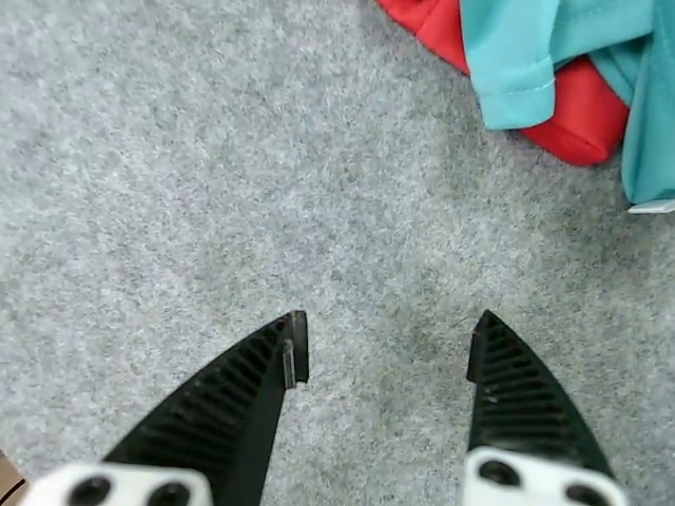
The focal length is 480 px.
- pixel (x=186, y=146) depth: 17.1 centimetres.
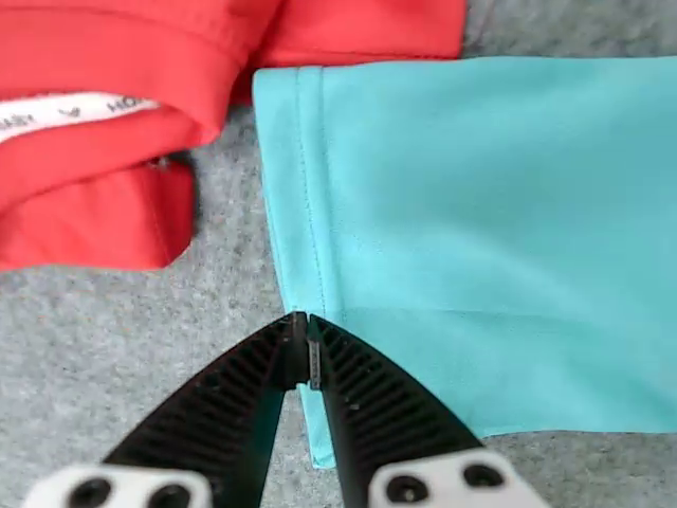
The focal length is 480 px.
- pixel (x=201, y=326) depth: 18.6 centimetres.
